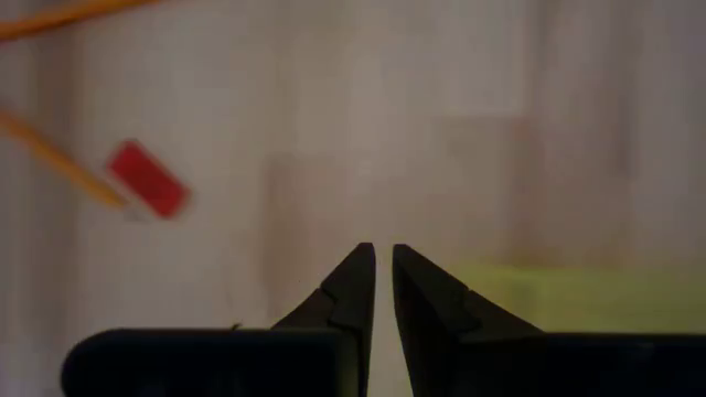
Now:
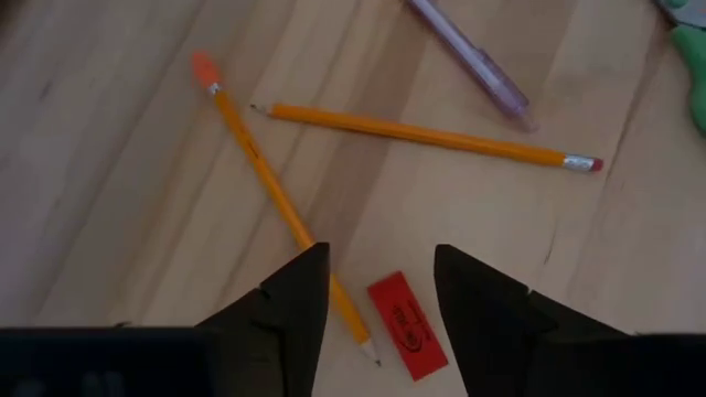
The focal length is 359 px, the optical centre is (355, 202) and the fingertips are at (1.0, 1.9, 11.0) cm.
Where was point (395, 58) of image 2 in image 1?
out of view
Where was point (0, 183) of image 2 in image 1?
out of view
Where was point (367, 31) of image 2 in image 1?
out of view
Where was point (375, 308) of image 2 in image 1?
[122, 179]
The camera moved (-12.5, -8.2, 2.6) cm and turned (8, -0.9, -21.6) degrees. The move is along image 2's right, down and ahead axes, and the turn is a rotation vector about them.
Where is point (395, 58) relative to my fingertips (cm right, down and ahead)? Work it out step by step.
Match in image 1: out of view, so can't triangulate
Depth: about 19.6 cm
Right of the camera = (x - centre x) * depth / focal length = (395 - 355) * 19.6 / 359 = 2.2 cm
Down from the camera = (y - centre y) * depth / focal length = (58 - 202) * 19.6 / 359 = -7.9 cm
Offset = (right, down, depth) - fingertips = (2.2, -7.9, 19.6) - (1.0, 1.9, 11.0) = (1.2, -9.8, 8.6) cm
Would closing now pinch that exact spot? no
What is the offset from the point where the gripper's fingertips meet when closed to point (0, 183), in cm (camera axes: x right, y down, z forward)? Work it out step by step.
Match in image 1: out of view, so can't triangulate
Depth: about 19.7 cm
Right of the camera: about -19.8 cm
Down from the camera: about -1.0 cm
Offset = (right, down, depth) - fingertips = (-19.8, -1.0, 19.7) - (1.0, 1.9, 11.0) = (-20.8, -2.9, 8.7) cm
Would closing now pinch that exact spot? no
